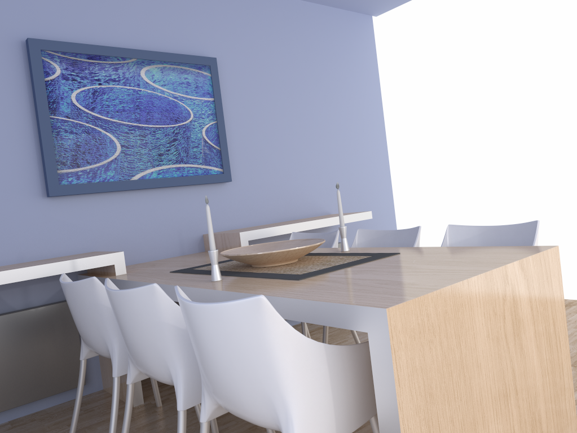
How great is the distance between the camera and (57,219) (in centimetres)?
294

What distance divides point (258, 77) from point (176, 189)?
3.87ft

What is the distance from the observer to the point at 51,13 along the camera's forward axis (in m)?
2.98

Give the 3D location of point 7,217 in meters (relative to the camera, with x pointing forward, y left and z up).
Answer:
(2.77, 1.56, 0.00)

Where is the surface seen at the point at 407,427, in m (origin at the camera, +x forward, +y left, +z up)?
(1.23, -0.29, -0.52)

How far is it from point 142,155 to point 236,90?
980mm

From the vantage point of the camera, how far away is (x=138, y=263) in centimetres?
324

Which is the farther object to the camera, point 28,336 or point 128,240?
point 128,240

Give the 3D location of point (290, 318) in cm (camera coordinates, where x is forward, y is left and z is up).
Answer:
(149, 0, -30)

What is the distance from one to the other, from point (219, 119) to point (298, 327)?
5.63ft

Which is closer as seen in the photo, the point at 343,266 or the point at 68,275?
the point at 343,266

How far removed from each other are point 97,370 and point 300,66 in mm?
2814

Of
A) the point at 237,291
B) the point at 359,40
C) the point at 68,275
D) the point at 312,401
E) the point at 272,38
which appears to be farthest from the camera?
the point at 359,40

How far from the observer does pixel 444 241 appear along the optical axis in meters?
2.42

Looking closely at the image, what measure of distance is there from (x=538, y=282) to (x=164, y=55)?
2.69 meters

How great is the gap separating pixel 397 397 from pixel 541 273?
0.85 m

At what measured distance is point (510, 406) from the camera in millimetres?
1554

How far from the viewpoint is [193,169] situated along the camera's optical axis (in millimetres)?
3456

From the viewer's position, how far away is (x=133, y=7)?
331 centimetres

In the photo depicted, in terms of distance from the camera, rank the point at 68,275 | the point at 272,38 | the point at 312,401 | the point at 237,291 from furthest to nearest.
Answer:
the point at 272,38 > the point at 68,275 > the point at 237,291 > the point at 312,401

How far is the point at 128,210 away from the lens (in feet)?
10.5

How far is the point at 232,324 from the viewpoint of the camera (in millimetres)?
1221

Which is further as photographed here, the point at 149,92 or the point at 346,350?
the point at 149,92
